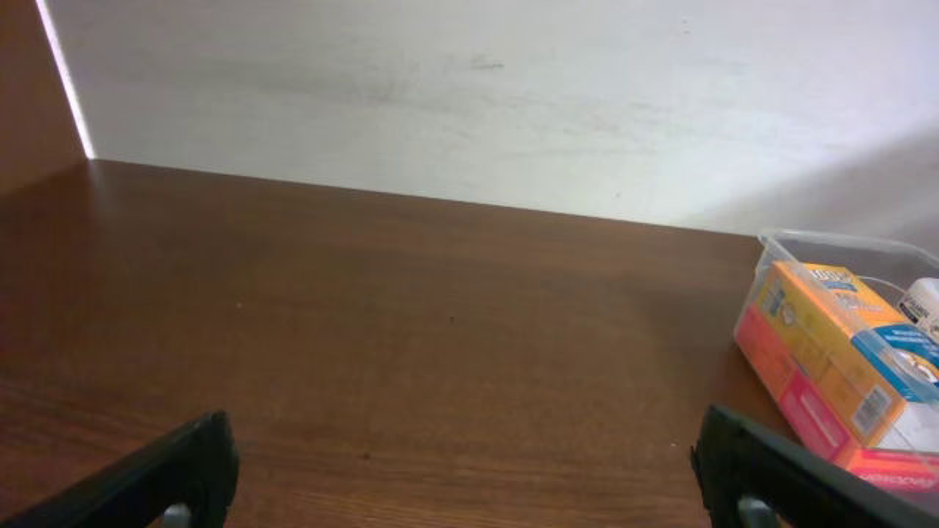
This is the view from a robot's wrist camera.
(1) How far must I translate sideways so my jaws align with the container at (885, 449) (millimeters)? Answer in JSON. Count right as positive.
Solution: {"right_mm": 242}
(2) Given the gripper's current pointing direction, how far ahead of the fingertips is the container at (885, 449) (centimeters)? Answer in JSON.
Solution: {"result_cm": 12.9}
